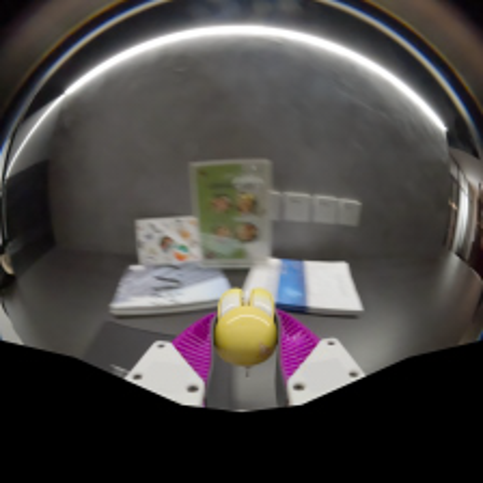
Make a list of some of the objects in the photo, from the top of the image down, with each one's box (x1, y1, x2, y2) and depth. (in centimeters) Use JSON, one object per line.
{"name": "white wall socket", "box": [282, 192, 313, 222], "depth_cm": 58.5}
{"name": "white wall socket", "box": [270, 192, 282, 220], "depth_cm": 57.9}
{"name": "white wall socket", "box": [313, 196, 339, 224], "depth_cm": 58.9}
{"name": "white wall socket", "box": [339, 198, 362, 226], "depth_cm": 58.7}
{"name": "white patterned card", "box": [136, 216, 201, 265], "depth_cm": 58.2}
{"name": "white blue book", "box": [244, 259, 364, 315], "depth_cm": 45.5}
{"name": "white blue book", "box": [110, 263, 231, 317], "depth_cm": 45.8}

